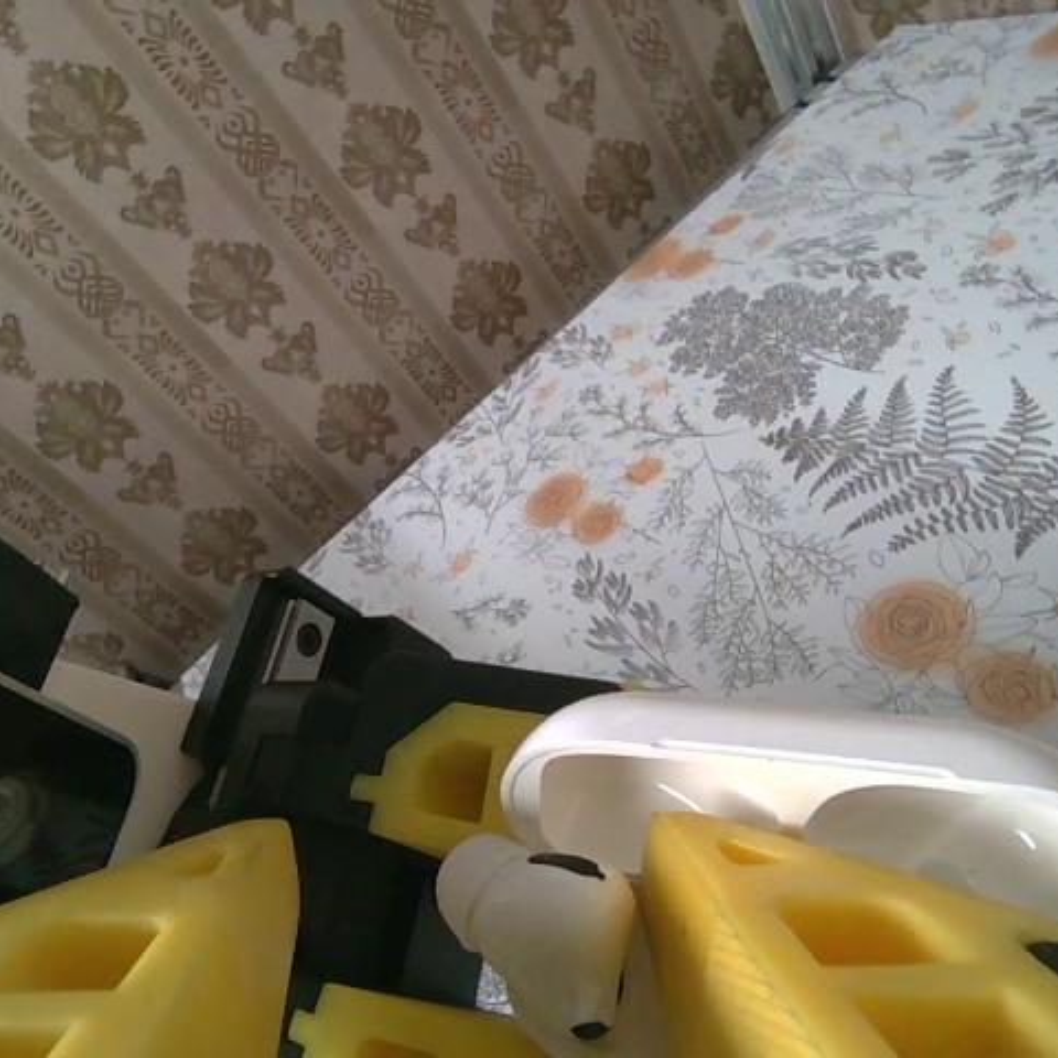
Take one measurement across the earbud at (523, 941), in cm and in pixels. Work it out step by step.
Real span ~ 2.0 cm
Edge pixels: (444, 917), (623, 971)
Apparent span = sqrt((623 - 444)**2 + (971 - 917)**2) = 187 px
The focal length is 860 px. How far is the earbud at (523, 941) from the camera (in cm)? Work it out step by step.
Distance = focal length * real span / apparent span = 860 * 2.0 / 187 = 9.2 cm
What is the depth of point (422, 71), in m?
0.593
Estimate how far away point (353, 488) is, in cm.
69.7
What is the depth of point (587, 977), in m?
0.084
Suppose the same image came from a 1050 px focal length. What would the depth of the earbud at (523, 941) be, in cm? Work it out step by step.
Distance = focal length * real span / apparent span = 1050 * 2.0 / 187 = 11.2 cm
